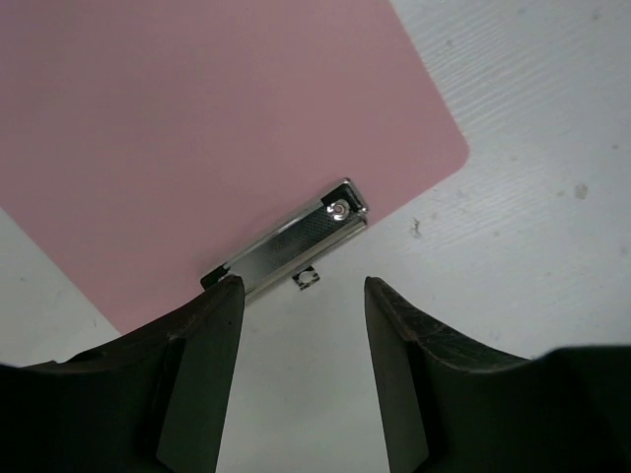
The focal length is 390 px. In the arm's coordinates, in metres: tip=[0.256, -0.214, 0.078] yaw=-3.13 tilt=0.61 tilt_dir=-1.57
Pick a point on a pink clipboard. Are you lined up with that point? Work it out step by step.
Pink clipboard: at (168, 127)
Going straight down, the gripper lands at: (306, 241)
Gap right in the image ≈ -0.067 m
Gap up in the image ≈ 0.060 m
Image right, in the arm's axes = (cos(yaw), sin(yaw)) = (cos(-3.13), sin(-3.13)) = (-1.000, -0.012)
Image up, in the arm's axes = (-sin(yaw), cos(yaw)) = (0.012, -1.000)
Move = gap right * image right + gap up * image up = -0.067 * (-1.000, -0.012) + 0.060 * (0.012, -1.000) = (0.068, -0.059) m
Goal = tip + move = (0.256, -0.214) + (0.068, -0.059) = (0.324, -0.273) m
Distance to move = sqrt(0.068^2 + (-0.059)^2) = 0.090 m
Lined up (within 0.02 m)? 0.090 >= 0.02, so no
